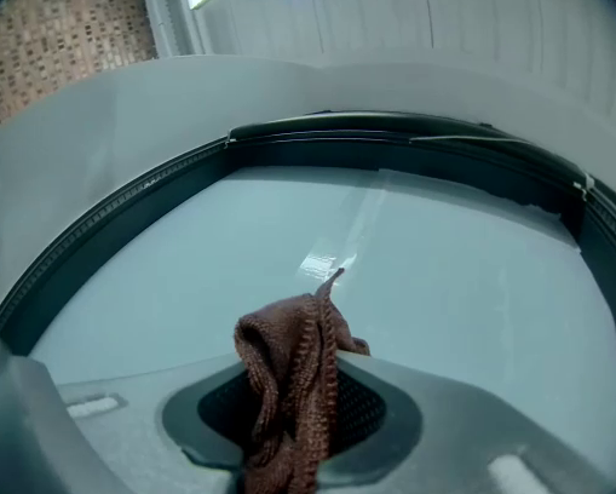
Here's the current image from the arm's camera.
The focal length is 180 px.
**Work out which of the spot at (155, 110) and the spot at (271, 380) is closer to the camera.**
The spot at (271, 380) sits closer.

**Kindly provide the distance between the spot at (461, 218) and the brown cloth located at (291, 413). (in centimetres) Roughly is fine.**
Roughly 30 centimetres.

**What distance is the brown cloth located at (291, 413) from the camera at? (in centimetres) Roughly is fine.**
7 centimetres or so.

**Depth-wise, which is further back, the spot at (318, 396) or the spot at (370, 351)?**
The spot at (370, 351), by depth.

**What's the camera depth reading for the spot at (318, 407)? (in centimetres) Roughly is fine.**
Depth: 7 centimetres.

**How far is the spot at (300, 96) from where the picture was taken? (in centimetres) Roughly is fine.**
That's 83 centimetres.

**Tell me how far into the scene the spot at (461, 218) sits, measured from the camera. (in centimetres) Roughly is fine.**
About 22 centimetres.

